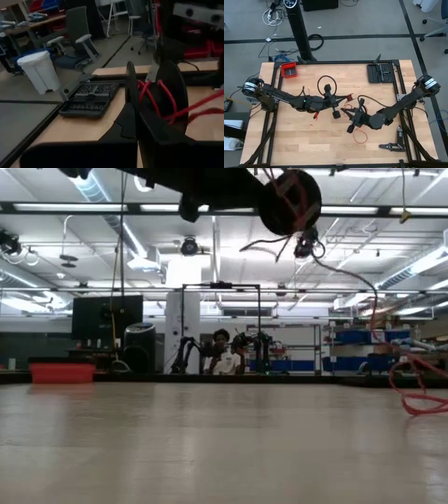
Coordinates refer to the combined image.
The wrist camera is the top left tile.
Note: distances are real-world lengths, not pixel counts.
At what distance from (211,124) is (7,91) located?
357.1 centimetres

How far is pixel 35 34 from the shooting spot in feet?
11.68

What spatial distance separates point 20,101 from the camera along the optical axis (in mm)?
2540

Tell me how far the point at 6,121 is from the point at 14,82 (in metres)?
1.62

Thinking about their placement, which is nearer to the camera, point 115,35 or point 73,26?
point 73,26

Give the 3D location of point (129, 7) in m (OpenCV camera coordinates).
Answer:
(0.358, -1.510, 2.950)

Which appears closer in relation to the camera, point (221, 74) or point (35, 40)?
point (221, 74)

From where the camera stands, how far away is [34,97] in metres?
2.55

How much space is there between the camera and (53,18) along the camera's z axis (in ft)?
11.45

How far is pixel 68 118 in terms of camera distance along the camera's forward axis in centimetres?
51.5

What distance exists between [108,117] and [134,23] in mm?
2803

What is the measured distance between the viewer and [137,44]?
11.566 ft

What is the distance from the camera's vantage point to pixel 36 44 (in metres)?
3.19

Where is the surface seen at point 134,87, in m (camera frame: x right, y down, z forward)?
(0.016, 0.003, 0.109)

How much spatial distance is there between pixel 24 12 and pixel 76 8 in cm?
377.9

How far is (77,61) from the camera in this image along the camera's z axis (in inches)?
78.34

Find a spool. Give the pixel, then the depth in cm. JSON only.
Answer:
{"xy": [161, 95], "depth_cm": 13.5}

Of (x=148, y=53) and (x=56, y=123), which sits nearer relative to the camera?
(x=56, y=123)
